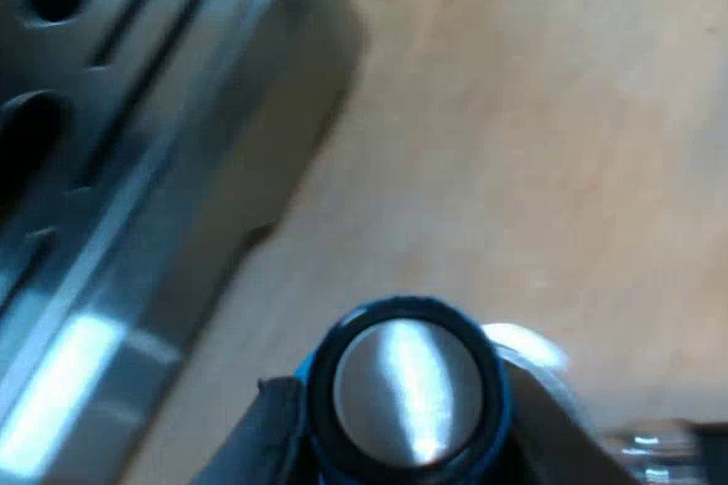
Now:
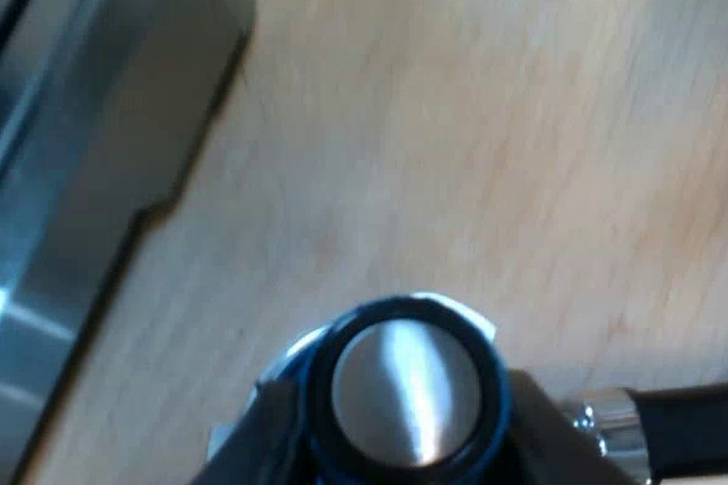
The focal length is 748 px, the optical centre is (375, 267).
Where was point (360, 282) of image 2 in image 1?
hidden
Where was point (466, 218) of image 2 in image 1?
[543, 250]
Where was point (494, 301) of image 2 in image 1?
[566, 329]
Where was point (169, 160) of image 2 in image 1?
[276, 189]
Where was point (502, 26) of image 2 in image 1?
[586, 71]
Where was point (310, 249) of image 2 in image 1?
[396, 272]
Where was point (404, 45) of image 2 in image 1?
[492, 86]
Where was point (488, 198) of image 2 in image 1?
[565, 233]
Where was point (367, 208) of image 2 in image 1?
[450, 237]
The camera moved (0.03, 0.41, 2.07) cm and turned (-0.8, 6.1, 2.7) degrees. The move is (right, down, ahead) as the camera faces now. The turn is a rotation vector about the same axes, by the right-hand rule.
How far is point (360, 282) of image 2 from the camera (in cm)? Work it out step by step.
Same point in image 1: hidden, so can't triangulate
Depth by eye: about 21.7 cm
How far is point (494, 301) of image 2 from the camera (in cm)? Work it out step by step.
Same point in image 1: (566, 329)
Lens distortion: small
With the camera's turn undone = (566, 329) rotated by (0.8, -6.1, -2.7) degrees = (485, 310)
Parallax in x = 485 - 494 = -9 px, too small to triangulate
Depth by eye: about 21.4 cm
